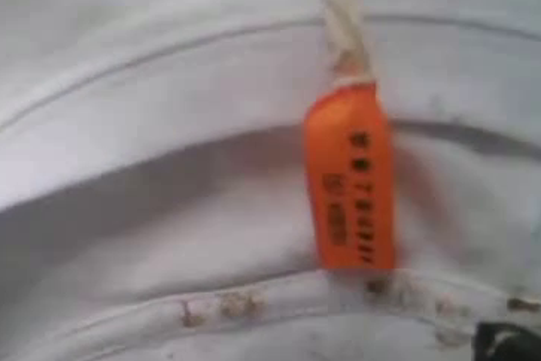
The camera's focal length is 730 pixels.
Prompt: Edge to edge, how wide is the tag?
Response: 1.4 centimeters

